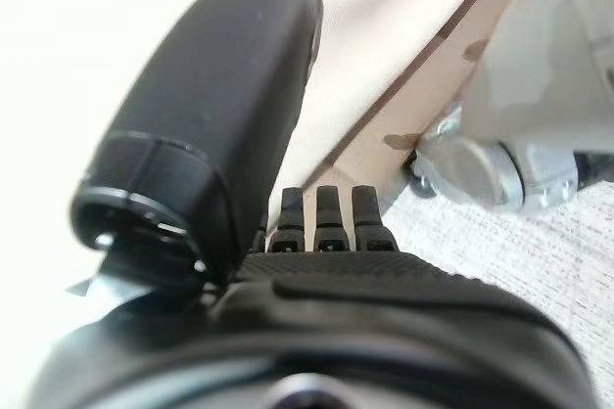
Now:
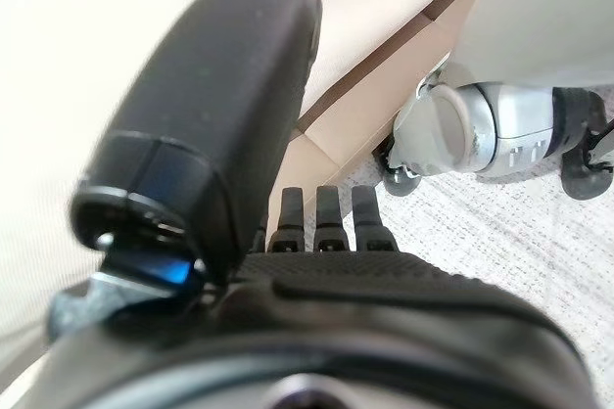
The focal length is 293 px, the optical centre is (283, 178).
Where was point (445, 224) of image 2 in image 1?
[476, 221]
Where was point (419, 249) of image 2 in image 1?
[454, 248]
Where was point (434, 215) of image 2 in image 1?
[464, 214]
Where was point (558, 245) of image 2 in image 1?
[592, 228]
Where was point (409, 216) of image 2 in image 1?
[440, 217]
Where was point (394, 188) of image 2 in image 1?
[421, 192]
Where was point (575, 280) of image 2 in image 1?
[612, 261]
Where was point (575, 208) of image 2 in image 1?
[605, 190]
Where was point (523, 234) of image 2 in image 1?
[556, 222]
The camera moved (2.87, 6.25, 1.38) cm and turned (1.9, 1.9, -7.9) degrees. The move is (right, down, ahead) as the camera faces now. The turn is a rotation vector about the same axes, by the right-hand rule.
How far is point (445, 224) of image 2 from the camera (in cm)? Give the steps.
Same point in image 1: (476, 221)
Lens distortion: small
Without the rotation = (476, 221) rotated by (-1.9, -1.9, 7.9) degrees = (455, 255)
Shift in y = 255 - 224 = 31 px
Pixels from centre = 255 - 178 = 77 px
Depth = (focal length * move down - pixels from centre * move ahead) / shift = (293 * 6.25 - 77 * 1.38) / 31 = (1831.25 - 106.26) / 31 = 1724.99 / 31 = 55.6 cm
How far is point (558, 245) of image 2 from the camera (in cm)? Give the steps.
Same point in image 1: (592, 228)
Lens distortion: small
Without the rotation = (592, 228) rotated by (-1.9, -1.9, 7.9) degrees = (565, 277)
Shift in y = 277 - 245 = 32 px
Pixels from centre = 277 - 178 = 99 px
Depth = (focal length * move down - pixels from centre * move ahead) / shift = (293 * 6.25 - 99 * 1.38) / 32 = (1831.25 - 136.62) / 32 = 1694.63 / 32 = 53.0 cm
